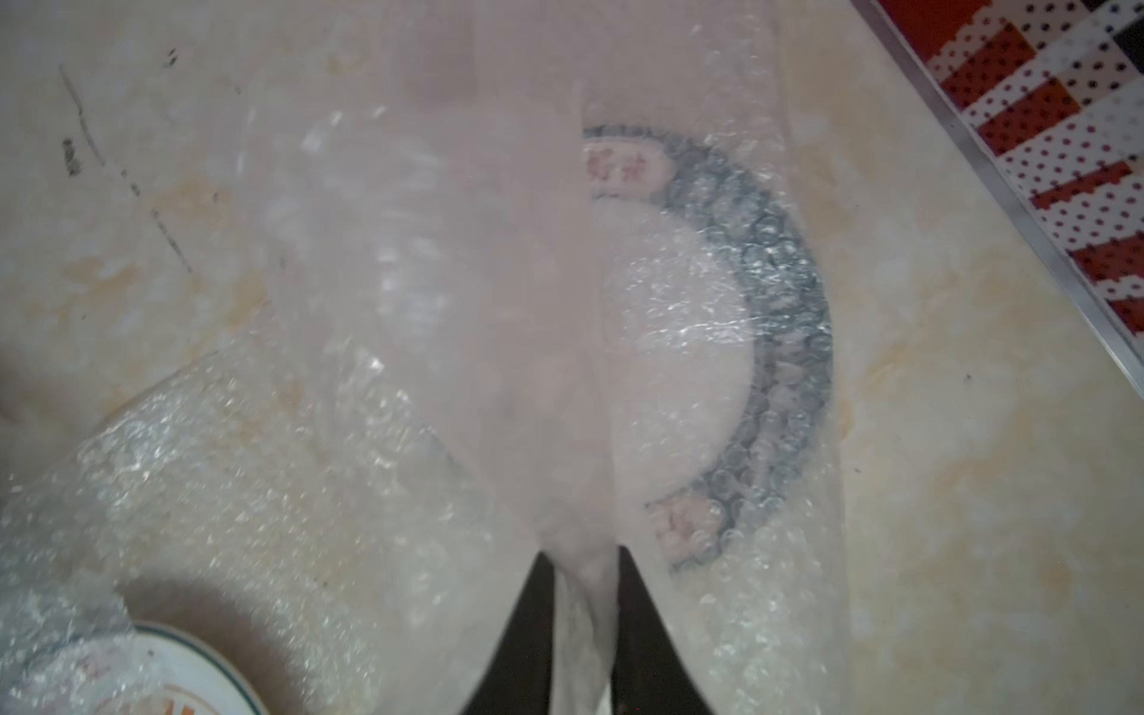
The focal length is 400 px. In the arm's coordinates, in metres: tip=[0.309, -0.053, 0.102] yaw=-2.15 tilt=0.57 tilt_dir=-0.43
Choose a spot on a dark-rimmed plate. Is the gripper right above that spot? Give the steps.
Dark-rimmed plate: at (781, 323)
Spot straight below the gripper: (593, 488)
Error right in the image ≈ 0.083 m
Error up in the image ≈ 0.071 m
Image right, in the arm's axes = (cos(yaw), sin(yaw)) = (cos(-2.15), sin(-2.15)) = (-0.547, -0.837)
Image up, in the arm's axes = (-sin(yaw), cos(yaw)) = (0.837, -0.547)
Move = error right × image right + error up × image up = 0.083 × (-0.547, -0.837) + 0.071 × (0.837, -0.547) = (0.014, -0.108) m
Target = tip + move = (0.309, -0.053) + (0.014, -0.108) = (0.323, -0.161) m
Distance to move = √(0.014² + (-0.108)²) = 0.109 m
Lined up (within 0.02 m)? 0.109 ≥ 0.02, so no
